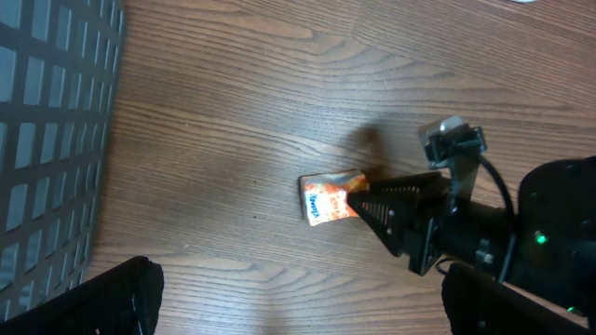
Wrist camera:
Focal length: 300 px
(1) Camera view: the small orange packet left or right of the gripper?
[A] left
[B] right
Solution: [B] right
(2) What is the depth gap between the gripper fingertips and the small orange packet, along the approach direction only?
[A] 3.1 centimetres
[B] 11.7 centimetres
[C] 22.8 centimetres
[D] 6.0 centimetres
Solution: [C] 22.8 centimetres
